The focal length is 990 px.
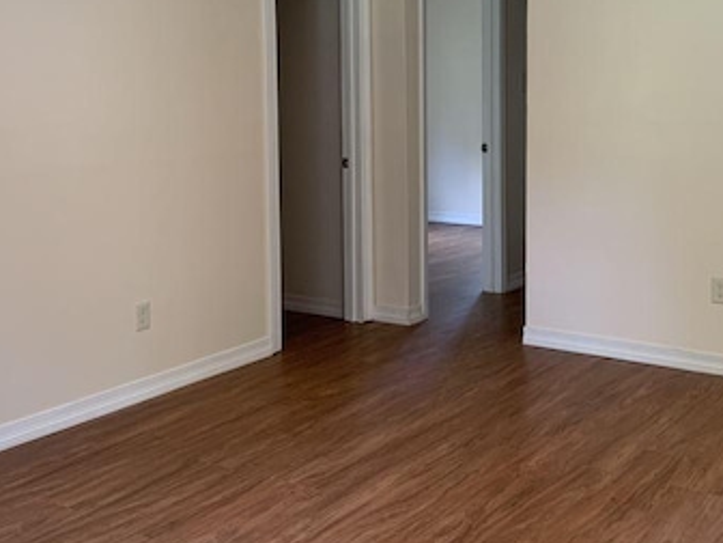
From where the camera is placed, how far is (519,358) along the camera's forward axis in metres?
4.86

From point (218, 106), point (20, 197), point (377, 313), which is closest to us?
point (20, 197)

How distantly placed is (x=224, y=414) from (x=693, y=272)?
220 cm

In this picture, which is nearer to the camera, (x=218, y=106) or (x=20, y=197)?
(x=20, y=197)

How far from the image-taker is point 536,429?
3925 millimetres

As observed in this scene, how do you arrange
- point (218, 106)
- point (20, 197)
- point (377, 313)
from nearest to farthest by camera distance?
point (20, 197) < point (218, 106) < point (377, 313)

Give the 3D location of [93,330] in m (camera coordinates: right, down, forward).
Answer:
(-1.09, 0.24, 4.10)

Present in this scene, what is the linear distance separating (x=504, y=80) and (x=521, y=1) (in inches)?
21.0

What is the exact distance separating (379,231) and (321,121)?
0.70m

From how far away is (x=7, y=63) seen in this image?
3.61 m

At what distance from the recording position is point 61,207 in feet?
12.7

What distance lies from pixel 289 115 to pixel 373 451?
257cm

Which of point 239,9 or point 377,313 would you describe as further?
point 377,313

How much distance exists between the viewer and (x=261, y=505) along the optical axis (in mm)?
3321

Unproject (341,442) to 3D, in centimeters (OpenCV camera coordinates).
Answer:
(-8, 64, 384)

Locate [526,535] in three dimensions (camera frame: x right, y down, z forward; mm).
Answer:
(499, 793, 3072)

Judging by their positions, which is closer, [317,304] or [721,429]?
[721,429]

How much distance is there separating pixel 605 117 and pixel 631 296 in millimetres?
858

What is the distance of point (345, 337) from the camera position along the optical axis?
534 centimetres

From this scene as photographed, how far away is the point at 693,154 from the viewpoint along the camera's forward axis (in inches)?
175

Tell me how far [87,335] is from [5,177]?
75 centimetres

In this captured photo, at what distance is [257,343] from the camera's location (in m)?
4.92

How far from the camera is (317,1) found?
5.47 meters
